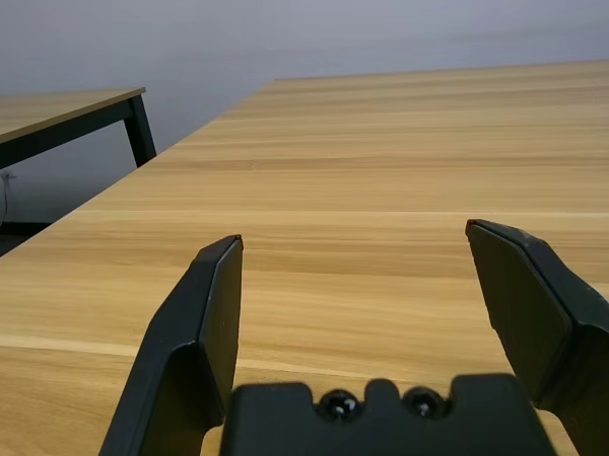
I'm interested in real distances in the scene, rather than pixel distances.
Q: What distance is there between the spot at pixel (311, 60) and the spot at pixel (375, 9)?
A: 19.5 centimetres or so.
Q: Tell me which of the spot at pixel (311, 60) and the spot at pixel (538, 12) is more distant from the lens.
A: The spot at pixel (311, 60) is further away.
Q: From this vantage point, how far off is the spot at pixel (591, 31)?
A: It's 85.2 centimetres away.
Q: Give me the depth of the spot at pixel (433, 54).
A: 94.6 centimetres, roughly.
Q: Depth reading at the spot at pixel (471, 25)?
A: Depth: 89.9 centimetres.
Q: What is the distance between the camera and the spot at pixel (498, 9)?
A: 87.1 centimetres from the camera.
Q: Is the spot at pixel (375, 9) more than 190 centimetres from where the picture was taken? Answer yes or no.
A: no
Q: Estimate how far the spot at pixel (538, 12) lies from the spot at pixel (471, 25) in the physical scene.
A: About 13.5 centimetres, straight-line.
